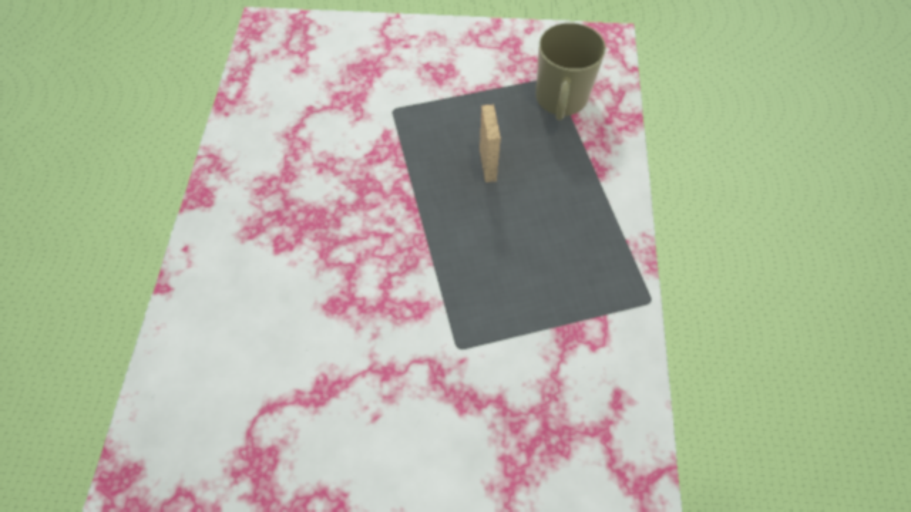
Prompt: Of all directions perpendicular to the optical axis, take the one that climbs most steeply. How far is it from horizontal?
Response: about 29°

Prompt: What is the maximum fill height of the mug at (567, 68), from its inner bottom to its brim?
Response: about 8.5 centimetres

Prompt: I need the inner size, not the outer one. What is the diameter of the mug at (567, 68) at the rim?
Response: about 7.8 centimetres

